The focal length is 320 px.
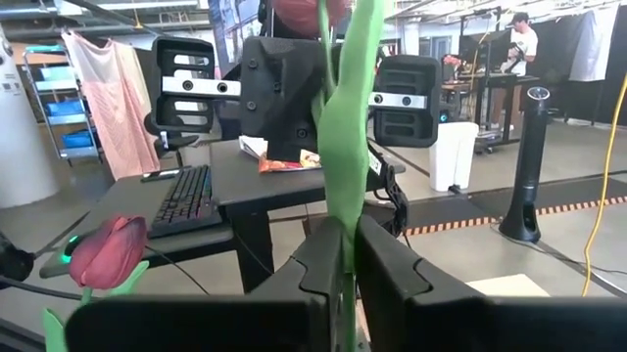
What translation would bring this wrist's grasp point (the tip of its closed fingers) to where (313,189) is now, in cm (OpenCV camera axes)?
(-2.1, 0.5, 56.6)

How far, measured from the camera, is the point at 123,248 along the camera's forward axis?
0.18m

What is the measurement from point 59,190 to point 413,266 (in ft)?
16.01

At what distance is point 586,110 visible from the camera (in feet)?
15.08

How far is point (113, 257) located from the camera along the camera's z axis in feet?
0.58

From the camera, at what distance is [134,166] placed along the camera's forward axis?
141.82 inches

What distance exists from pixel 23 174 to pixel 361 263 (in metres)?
4.46

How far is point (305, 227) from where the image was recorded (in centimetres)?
262.5

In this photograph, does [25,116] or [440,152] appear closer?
[440,152]

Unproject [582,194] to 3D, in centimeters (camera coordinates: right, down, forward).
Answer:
(234.9, 14.1, 277.2)

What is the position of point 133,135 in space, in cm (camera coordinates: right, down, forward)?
(-210.3, -48.9, 356.8)

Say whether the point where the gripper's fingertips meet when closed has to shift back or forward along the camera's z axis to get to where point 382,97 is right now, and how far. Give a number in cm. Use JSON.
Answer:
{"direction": "forward", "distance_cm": 10.7}

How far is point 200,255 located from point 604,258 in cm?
242.4

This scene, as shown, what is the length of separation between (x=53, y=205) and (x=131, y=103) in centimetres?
136.7

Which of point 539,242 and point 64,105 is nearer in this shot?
point 539,242

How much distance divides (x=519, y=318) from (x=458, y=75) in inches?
189.78

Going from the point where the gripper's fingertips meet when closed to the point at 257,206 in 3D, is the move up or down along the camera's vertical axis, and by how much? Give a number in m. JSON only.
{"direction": "down", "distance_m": 0.041}

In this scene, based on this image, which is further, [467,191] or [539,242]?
[467,191]

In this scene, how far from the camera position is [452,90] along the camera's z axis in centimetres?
435.1

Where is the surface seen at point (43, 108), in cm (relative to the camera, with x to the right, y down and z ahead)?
(-369.0, -94.5, 418.4)

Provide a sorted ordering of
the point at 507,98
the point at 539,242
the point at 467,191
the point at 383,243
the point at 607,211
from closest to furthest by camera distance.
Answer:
the point at 383,243, the point at 539,242, the point at 607,211, the point at 467,191, the point at 507,98

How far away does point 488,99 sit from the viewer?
161.34 inches

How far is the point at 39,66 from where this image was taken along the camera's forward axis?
162.86 inches

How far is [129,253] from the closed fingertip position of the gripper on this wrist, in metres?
0.14

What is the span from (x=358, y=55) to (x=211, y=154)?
0.97 m

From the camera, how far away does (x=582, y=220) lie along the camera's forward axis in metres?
2.37

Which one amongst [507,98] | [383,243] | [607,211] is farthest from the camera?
[507,98]
